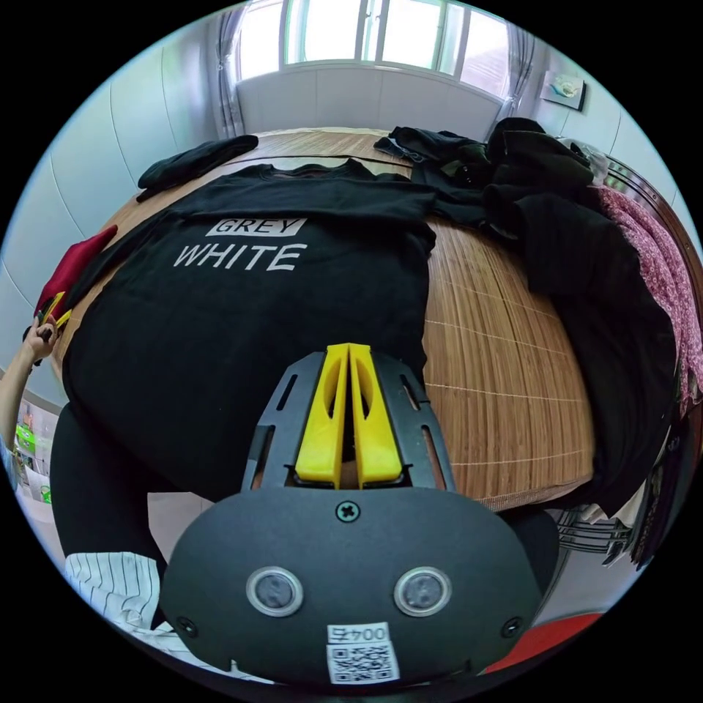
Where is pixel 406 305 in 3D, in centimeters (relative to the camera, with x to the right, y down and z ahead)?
(6.1, -5.7, 21.4)

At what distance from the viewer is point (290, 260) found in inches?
9.31

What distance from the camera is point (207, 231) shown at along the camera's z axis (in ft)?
0.895

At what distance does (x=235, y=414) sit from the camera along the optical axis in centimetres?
15.7

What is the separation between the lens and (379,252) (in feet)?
0.817

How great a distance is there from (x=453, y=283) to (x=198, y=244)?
41.5 centimetres

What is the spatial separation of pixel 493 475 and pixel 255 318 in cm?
29.3

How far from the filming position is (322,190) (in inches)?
12.49

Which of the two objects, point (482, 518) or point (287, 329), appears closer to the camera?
point (482, 518)

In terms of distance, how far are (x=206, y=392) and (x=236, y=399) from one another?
3.5 centimetres

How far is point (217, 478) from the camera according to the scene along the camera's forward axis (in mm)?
133

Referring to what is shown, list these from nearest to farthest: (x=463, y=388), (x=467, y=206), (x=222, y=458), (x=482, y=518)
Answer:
1. (x=482, y=518)
2. (x=222, y=458)
3. (x=463, y=388)
4. (x=467, y=206)

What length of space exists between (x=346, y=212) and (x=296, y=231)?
8.0 centimetres

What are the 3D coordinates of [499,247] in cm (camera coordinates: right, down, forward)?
(30.6, -22.7, 31.8)

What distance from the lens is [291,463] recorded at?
0.062m

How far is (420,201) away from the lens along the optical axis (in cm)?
30.6

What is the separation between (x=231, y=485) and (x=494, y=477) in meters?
0.243

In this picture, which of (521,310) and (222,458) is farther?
(521,310)

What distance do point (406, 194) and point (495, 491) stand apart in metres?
0.487

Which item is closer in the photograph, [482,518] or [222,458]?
[482,518]

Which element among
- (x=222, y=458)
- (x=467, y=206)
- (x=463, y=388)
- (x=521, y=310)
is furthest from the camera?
(x=467, y=206)

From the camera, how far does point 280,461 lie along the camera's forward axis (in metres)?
0.062

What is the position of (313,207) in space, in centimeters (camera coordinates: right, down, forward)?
(-6.4, -25.1, 28.4)
